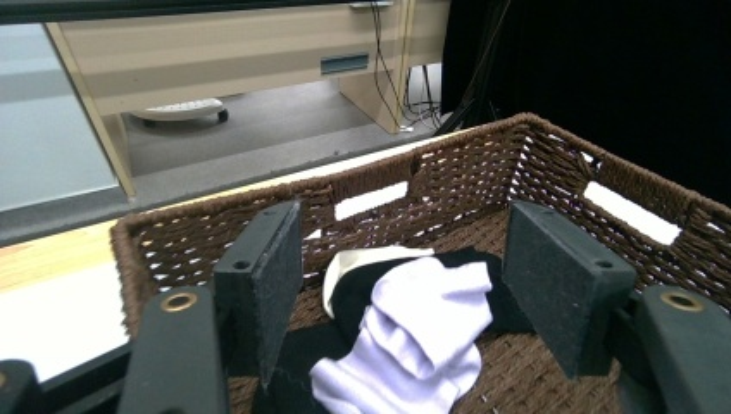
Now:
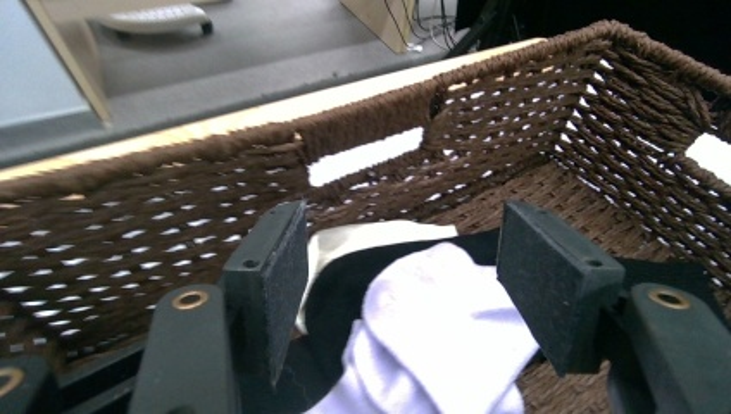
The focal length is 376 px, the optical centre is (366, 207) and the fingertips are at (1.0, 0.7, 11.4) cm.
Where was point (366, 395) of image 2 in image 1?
[375, 343]
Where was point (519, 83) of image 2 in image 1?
[471, 152]
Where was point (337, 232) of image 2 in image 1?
[351, 253]
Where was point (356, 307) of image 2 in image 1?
[366, 298]
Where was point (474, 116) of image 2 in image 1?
[442, 174]
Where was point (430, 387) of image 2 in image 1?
[416, 334]
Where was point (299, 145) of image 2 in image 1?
[330, 190]
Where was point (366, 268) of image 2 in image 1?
[372, 274]
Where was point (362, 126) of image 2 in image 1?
[369, 180]
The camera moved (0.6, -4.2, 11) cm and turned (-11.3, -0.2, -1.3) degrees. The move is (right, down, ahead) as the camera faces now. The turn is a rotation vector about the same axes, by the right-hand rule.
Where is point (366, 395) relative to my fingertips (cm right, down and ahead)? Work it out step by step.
Same point in image 1: (375, 343)
Lens distortion: small
Without the rotation = (375, 343) rotated by (11.3, 0.2, 1.3) degrees = (374, 264)
Parallax in y = 264 - 395 = -131 px
Pixels from centre = 264 - 207 = 57 px
Depth = (focal length * move down - pixels from centre * move ahead) / parallax = (376 * (-4.2) - 57 * 11) / (-131) = (-1579.2 - 627) / (-131) = -2206.2 / (-131) = 16.8 cm
Right of the camera = (x - centre x) * depth / focal length = (366 - 366) * 16.8 / 376 = 0.0 cm
Down from the camera = (y - centre y) * depth / focal length = (395 - 207) * 16.8 / 376 = 8.4 cm
Offset = (right, down, depth) - fingertips = (0.0, 8.4, 16.8) - (1.0, 0.7, 11.4) = (-1.0, 7.7, 5.4) cm
Would the fingertips close on that exact spot? no
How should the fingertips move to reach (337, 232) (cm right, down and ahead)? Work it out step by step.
Same point in image 1: (351, 253)
Lens distortion: small
Without the rotation = (351, 253) rotated by (11.3, 0.2, 1.3) degrees = (352, 178)
Parallax in y = 178 - 232 = -54 px
Pixels from centre = 178 - 207 = -29 px
Depth = (focal length * move down - pixels from centre * move ahead) / parallax = (376 * (-4.2) - (-29) * 11) / (-54) = (-1579.2 - (-319)) / (-54) = -1260.2 / (-54) = 23.3 cm
Right of the camera = (x - centre x) * depth / focal length = (337 - 366) * 23.3 / 376 = -1.8 cm
Down from the camera = (y - centre y) * depth / focal length = (232 - 207) * 23.3 / 376 = 1.5 cm
Offset = (right, down, depth) - fingertips = (-1.8, 1.5, 23.3) - (1.0, 0.7, 11.4) = (-2.8, 0.8, 11.9) cm
Would the fingertips close on that exact spot? no
